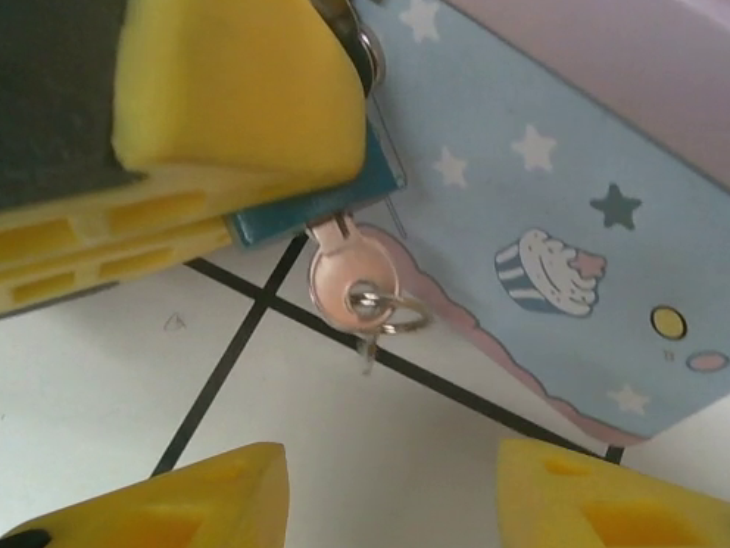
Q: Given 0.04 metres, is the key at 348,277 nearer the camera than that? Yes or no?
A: no
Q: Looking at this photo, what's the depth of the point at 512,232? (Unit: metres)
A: 0.096
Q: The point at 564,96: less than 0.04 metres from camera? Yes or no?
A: no
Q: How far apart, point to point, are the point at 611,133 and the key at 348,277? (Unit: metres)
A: 0.041
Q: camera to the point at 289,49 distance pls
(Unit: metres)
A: 0.061
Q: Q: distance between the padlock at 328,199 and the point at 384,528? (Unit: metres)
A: 0.096
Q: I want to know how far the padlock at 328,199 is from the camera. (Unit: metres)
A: 0.076
